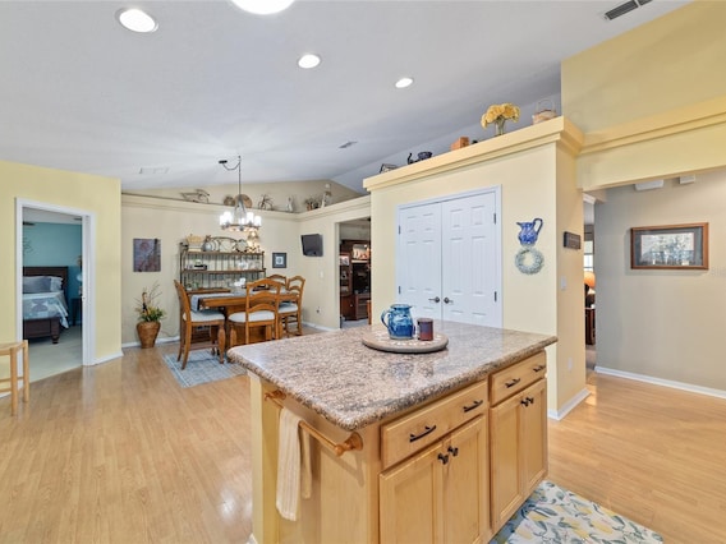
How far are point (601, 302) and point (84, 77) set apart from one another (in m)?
5.31

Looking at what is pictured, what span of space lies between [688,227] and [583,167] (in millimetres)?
1495

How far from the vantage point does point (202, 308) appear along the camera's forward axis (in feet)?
15.2

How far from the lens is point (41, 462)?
215cm

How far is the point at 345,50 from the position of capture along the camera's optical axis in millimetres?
2290

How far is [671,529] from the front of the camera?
5.87 feet

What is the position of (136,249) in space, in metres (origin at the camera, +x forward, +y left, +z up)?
(5.41, 3.73, 0.37)

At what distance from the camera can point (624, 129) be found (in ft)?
9.70

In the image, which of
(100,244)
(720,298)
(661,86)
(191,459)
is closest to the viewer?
(191,459)

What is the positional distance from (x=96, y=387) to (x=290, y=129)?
3447mm

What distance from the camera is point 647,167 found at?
2.90 meters

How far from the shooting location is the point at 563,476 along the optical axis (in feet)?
7.21

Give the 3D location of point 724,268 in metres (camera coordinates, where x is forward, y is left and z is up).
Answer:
(3.52, -3.51, 0.03)

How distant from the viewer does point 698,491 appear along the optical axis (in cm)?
206

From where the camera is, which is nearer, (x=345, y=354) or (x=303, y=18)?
(x=345, y=354)

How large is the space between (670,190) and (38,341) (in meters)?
9.05

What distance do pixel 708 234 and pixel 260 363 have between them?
4502 mm

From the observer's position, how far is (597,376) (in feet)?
13.5

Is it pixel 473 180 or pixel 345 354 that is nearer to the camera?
pixel 345 354

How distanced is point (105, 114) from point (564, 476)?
4073 millimetres

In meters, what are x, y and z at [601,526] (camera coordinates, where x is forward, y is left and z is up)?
(1.80, -1.20, -1.30)

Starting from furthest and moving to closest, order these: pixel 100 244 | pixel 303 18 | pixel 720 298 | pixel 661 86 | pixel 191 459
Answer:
pixel 100 244, pixel 720 298, pixel 661 86, pixel 191 459, pixel 303 18
